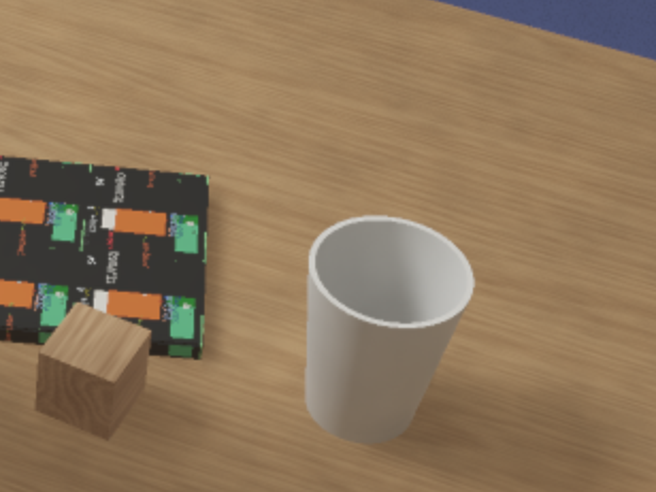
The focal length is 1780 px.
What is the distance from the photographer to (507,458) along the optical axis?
91.7 centimetres

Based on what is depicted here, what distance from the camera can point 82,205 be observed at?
1000mm

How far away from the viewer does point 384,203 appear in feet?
3.471

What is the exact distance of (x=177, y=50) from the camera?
114.5cm

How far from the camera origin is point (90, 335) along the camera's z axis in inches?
34.55

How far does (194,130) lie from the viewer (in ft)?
3.555

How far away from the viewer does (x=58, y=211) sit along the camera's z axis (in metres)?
0.993

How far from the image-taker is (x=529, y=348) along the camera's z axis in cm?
98.2
